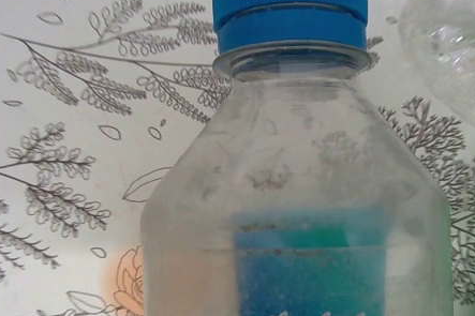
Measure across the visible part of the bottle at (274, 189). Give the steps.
Physical span ~ 5.1 cm
Edges: (156, 189), (439, 189)
Span in pixels = 439 - 156 = 283 px
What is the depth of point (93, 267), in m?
0.129
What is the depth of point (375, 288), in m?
0.065
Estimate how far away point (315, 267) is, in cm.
6.3
